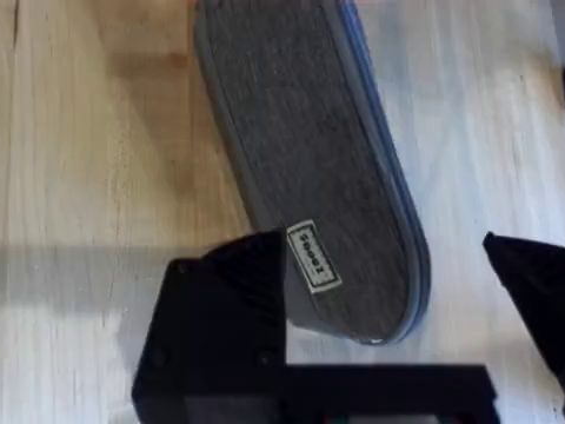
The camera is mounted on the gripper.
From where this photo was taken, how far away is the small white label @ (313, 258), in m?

Approx. 0.220m.

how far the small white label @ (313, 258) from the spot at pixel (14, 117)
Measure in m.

Approx. 0.175m.

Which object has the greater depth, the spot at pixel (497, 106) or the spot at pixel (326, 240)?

The spot at pixel (497, 106).

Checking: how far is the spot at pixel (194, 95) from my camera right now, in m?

Approx. 0.264m.

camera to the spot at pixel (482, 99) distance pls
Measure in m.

Approx. 0.337m.

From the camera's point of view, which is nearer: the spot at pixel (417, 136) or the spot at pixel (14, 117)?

The spot at pixel (14, 117).

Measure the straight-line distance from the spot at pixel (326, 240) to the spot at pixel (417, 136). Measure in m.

Approx. 0.144m.

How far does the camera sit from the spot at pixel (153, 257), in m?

Approx. 0.238m.

